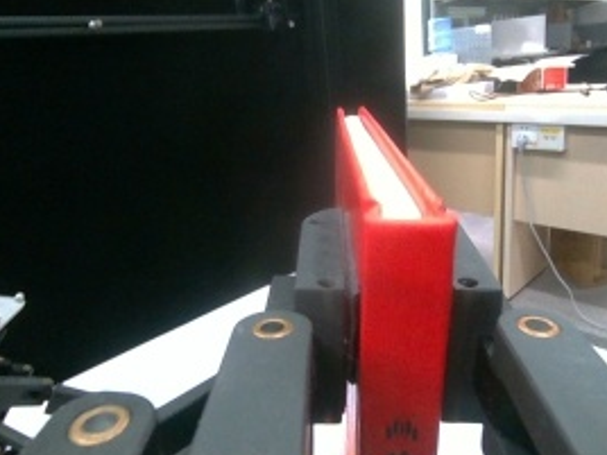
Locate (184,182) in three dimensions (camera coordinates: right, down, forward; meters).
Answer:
(-0.324, -0.125, 1.366)

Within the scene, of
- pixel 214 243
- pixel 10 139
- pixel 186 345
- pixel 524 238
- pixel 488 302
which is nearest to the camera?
pixel 488 302

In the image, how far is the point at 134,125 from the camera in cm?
124.6

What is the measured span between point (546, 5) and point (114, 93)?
4.477 m

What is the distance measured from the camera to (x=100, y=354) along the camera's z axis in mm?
1288

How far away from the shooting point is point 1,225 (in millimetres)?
1088

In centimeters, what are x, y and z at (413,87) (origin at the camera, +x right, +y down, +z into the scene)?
(41.9, -53.5, 183.8)

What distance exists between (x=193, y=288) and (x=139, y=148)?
43.1 centimetres

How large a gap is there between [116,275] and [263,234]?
0.475 m

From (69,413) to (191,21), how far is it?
1369 mm

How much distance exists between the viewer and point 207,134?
1.386 metres

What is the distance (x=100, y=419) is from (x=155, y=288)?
4.485ft

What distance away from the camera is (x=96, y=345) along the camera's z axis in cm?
127.5

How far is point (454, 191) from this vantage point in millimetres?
1806

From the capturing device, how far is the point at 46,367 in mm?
1206

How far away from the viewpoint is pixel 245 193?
4.945ft

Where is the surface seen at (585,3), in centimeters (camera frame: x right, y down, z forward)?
(252.5, -200.9, 420.0)

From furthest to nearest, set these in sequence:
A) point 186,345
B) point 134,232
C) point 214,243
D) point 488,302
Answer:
point 214,243, point 134,232, point 186,345, point 488,302

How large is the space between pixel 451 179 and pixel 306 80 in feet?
2.162

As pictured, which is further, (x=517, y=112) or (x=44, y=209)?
(x=517, y=112)

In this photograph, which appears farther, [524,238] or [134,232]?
[524,238]

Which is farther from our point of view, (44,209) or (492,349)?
(44,209)

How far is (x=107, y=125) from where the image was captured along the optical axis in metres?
1.202
